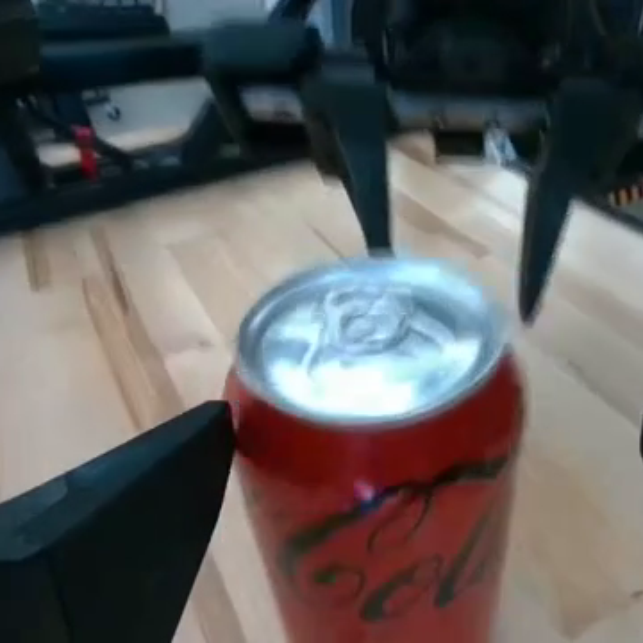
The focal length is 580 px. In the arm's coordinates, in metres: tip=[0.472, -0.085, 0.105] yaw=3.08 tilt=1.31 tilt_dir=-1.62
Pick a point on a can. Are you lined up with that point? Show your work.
Can: pixel (374, 449)
Going straight down, the gripper lands at: (440, 428)
Offset right in the image ≈ -0.011 m
Offset up in the image ≈ -0.012 m
Image right, in the arm's axes = (cos(yaw), sin(yaw)) = (cos(3.08), sin(3.08)) = (-0.998, 0.062)
Image up, in the arm's axes = (-sin(yaw), cos(yaw)) = (-0.062, -0.998)
Move = offset right × image right + offset up × image up = -0.011 × (-0.998, 0.062) + (-0.012) × (-0.062, -0.998) = (0.012, 0.011) m
New position = tip + move = (0.472, -0.085) + (0.012, 0.011) = (0.484, -0.074) m
Length of the move = √(0.012² + 0.011²) = 0.016 m
Lined up (within 0.02 m)? 0.016 < 0.02, so yes
